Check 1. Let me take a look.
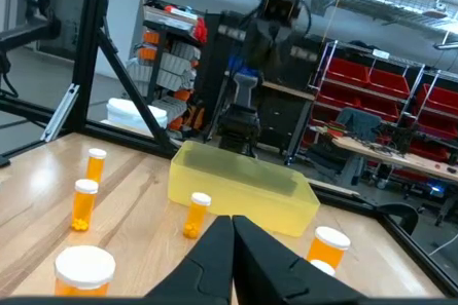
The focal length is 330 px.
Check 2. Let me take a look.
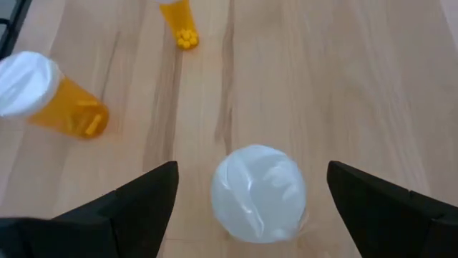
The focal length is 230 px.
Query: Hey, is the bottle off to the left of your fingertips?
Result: Yes.
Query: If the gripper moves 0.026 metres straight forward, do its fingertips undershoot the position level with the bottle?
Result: Yes.
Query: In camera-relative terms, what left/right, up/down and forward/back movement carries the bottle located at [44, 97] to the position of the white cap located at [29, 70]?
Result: 0.011 metres to the left / 0.017 metres up / 0.003 metres forward.
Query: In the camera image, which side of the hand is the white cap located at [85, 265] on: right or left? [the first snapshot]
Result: Left.
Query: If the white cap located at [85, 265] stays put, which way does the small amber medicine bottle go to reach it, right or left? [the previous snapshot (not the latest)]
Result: Left.
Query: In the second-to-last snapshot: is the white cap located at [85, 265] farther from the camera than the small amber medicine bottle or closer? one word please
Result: Closer.
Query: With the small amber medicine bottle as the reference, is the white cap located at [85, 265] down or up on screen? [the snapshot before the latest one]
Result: Down.
